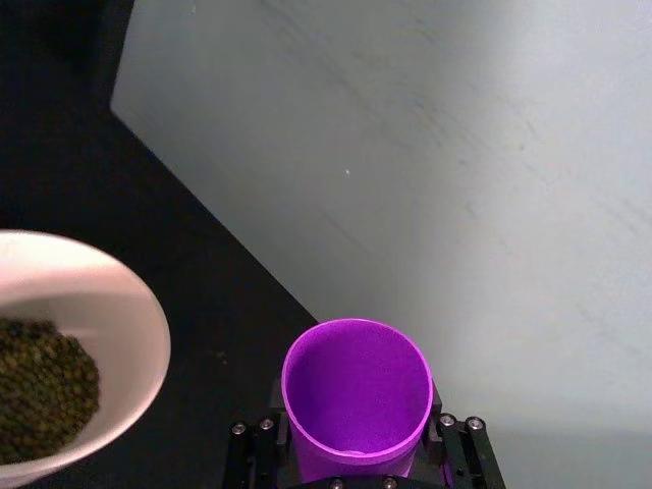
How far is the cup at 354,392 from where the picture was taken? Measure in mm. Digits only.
166
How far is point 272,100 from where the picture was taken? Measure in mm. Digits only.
708
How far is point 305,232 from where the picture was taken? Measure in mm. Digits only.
762
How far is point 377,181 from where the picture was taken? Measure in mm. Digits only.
673
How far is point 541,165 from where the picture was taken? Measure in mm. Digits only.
566
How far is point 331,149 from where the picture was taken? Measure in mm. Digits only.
690
